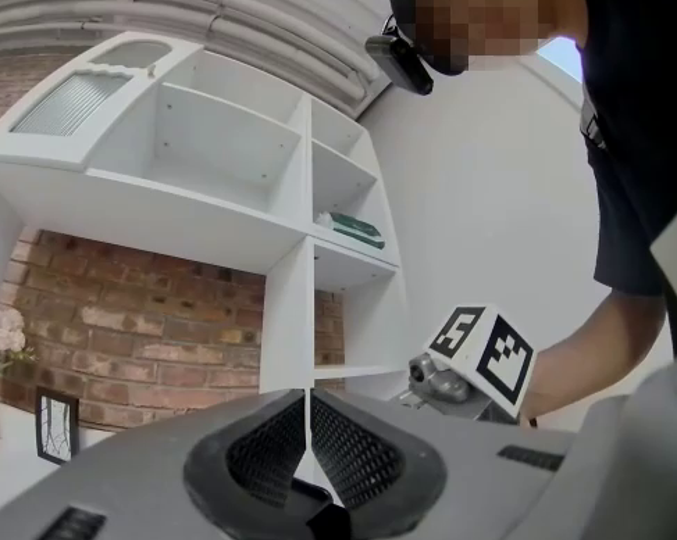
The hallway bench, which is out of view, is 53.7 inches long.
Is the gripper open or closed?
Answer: Closed, or very nearly so
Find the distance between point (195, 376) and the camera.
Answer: ~14.8 inches.
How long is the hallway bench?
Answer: The hallway bench is 53.7 inches long.
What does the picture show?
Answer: A gripper's view looks up at a mostly empty white shelving unit against a brick wall, with a person on the right beside a second device carrying black-and-white markers.
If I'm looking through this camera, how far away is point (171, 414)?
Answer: ~12.2 inches.
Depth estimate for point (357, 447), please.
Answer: ~2.5 inches.
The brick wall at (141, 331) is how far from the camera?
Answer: ~13.2 inches.
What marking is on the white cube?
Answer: It has black-and-white square marker patterns on its faces.
